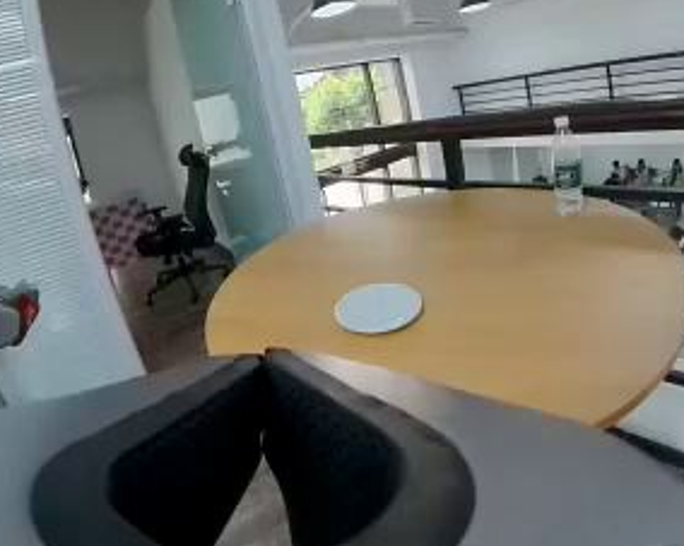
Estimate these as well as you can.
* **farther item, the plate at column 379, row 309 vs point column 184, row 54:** Point column 184, row 54
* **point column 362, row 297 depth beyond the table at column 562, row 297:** 13 centimetres
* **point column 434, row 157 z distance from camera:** 649 centimetres
